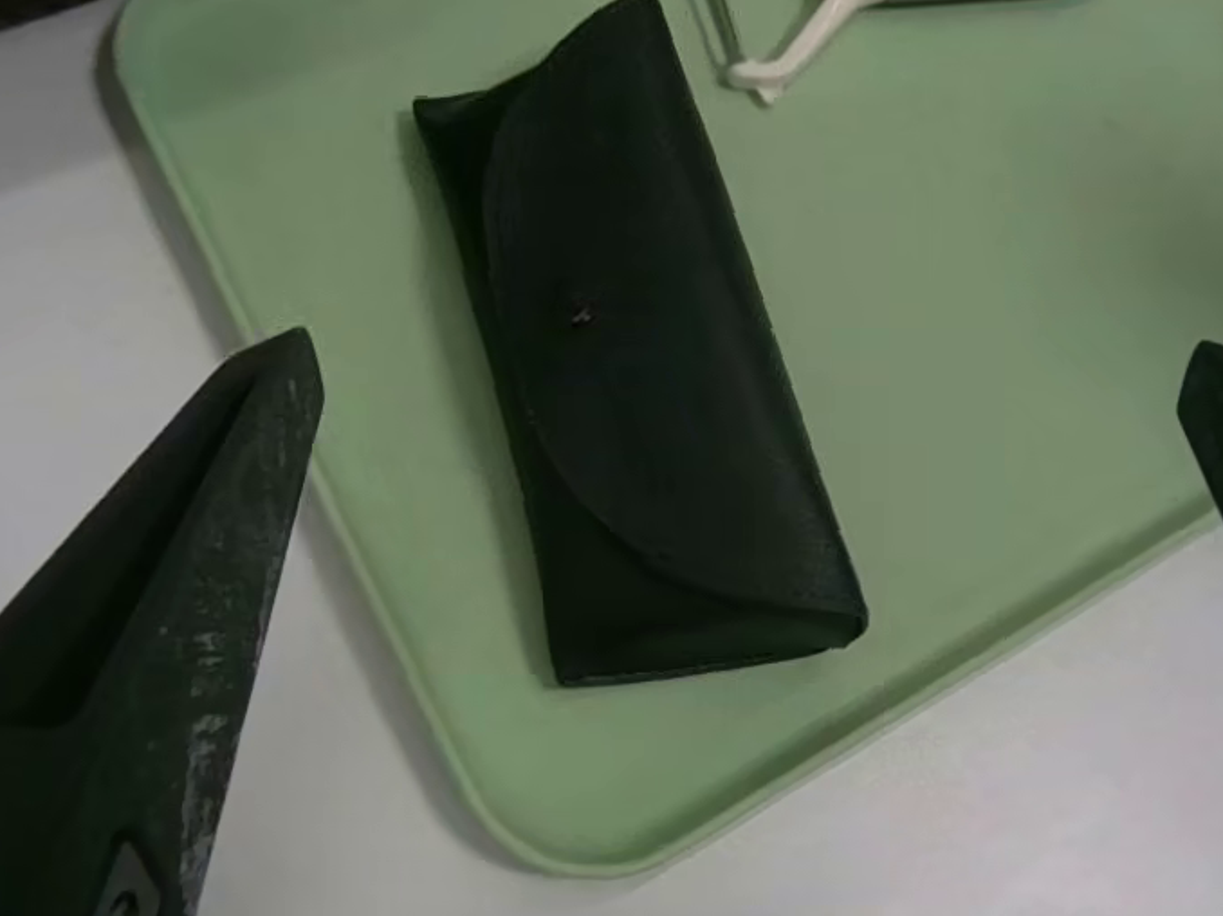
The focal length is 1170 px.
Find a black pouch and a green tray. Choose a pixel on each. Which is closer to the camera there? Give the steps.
Black pouch: at (634, 347), depth ≈ 26.9 cm
Green tray: at (1126, 294), depth ≈ 34.4 cm
Depths: 26.9 < 34.4
Closer to the camera: black pouch
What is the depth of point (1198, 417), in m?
0.120
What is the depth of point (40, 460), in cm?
27.2
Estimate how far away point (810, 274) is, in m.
0.326
